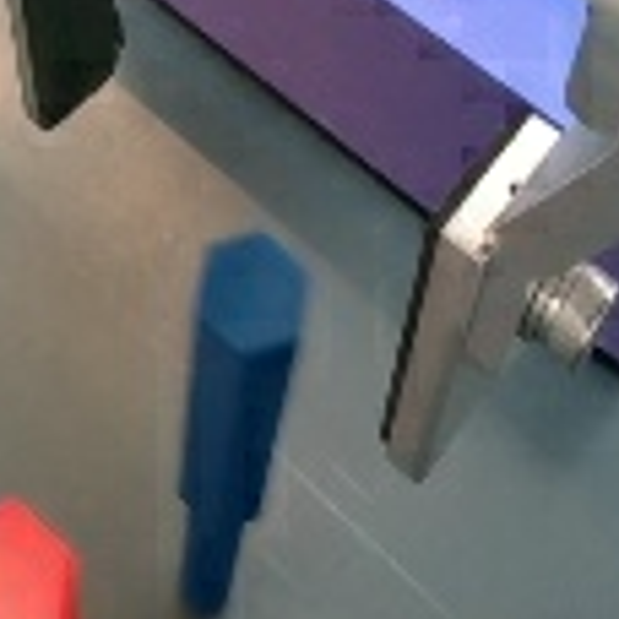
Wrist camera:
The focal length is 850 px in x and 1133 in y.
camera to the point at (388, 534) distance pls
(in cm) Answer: From where the picture was taken, the point at (388, 534) is about 25.2cm away.
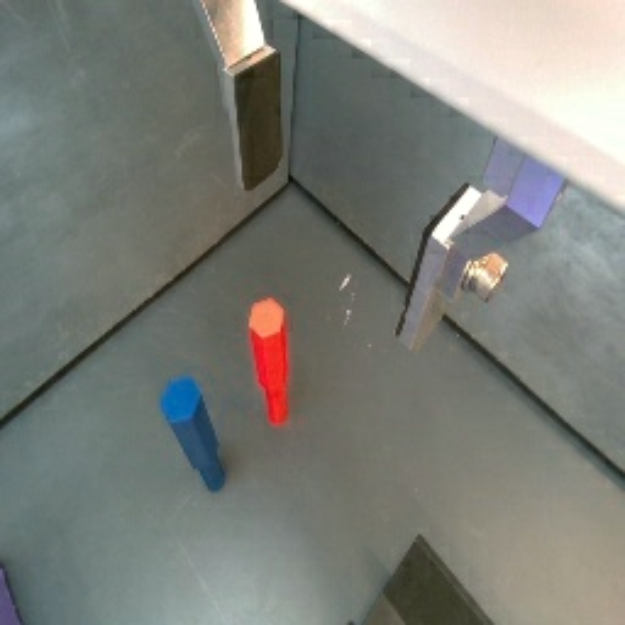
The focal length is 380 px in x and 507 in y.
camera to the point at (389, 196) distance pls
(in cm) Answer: From where the picture was taken, the point at (389, 196) is about 36.6cm away.
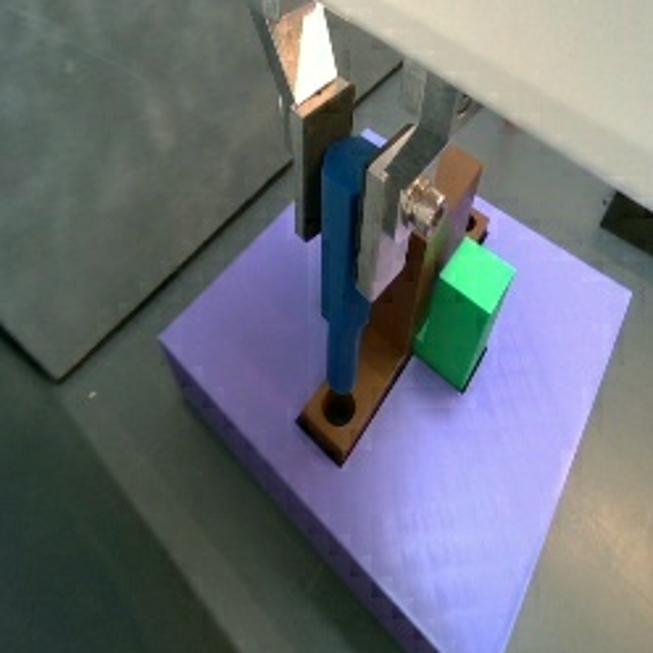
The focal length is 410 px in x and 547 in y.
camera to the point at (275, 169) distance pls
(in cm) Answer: From where the picture was taken, the point at (275, 169) is about 41.6cm away.
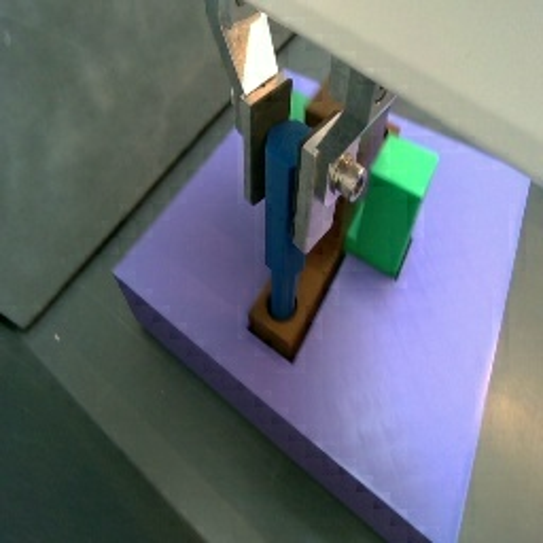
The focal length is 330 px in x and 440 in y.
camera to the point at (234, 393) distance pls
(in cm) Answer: From where the picture was taken, the point at (234, 393) is about 21.2cm away.
